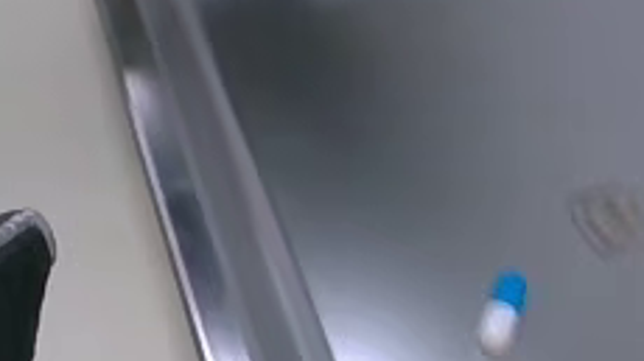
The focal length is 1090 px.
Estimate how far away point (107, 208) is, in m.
0.27
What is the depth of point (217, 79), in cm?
30.1
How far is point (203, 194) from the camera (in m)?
0.25
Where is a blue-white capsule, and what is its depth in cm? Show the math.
Pixel: (499, 317)
Endpoints: (487, 354), (517, 272)
Size in pixels = sqrt((517 - 487)**2 + (354 - 272)**2) = 87 px
Physical size ~ 2.1 cm
Distance = focal length * physical size / size in pixels = 1090 * 2.1 / 87 = 26.3 cm
